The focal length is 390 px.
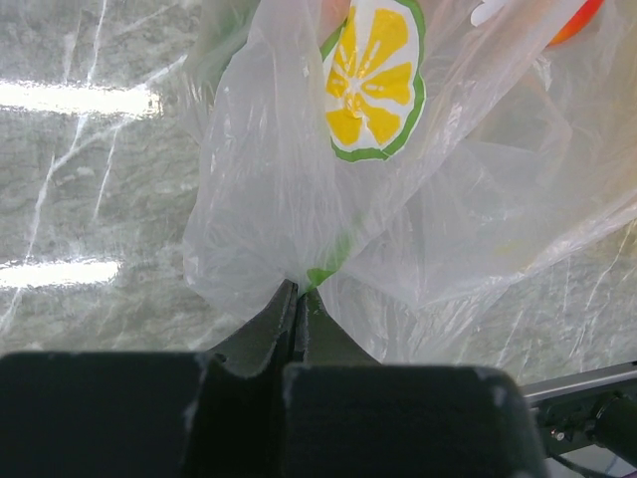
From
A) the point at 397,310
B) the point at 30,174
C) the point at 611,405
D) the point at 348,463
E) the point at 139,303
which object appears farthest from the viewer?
the point at 611,405

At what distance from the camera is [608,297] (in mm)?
429

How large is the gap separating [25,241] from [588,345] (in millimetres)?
536

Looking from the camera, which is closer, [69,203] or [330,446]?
[330,446]

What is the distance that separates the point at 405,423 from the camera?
1.18 inches

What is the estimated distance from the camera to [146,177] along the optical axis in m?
0.250

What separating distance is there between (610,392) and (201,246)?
490 millimetres

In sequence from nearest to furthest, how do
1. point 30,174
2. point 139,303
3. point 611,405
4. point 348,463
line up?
point 348,463
point 30,174
point 139,303
point 611,405

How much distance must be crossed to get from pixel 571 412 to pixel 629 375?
9.9 centimetres

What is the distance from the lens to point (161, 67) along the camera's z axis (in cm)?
24.0

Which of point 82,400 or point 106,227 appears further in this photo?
point 106,227

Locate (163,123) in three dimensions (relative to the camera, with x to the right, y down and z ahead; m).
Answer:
(-0.098, -0.075, 0.247)

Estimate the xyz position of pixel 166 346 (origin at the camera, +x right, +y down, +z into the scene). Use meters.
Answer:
(-0.107, 0.074, 0.275)

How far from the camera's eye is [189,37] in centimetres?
24.2

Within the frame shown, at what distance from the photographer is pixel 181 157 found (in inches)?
10.02

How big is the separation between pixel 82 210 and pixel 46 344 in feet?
0.297

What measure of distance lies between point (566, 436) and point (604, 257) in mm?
208

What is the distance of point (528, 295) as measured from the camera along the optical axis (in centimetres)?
38.6

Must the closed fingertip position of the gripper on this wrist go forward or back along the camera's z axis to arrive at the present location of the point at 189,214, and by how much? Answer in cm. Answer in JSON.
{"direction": "forward", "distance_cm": 11.4}

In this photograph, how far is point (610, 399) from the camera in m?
0.445

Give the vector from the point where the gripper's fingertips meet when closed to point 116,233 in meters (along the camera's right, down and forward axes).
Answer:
(-0.123, -0.023, 0.101)

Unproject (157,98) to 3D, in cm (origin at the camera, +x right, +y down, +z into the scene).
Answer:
(-10.0, -9.0, 24.3)

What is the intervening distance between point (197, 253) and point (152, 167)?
6.3cm

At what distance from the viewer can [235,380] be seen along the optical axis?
42mm

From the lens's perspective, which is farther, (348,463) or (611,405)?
(611,405)

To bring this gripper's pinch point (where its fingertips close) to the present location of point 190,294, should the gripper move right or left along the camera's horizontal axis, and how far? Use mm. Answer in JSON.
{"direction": "left", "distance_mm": 83}

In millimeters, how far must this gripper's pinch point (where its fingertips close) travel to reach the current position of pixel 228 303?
145
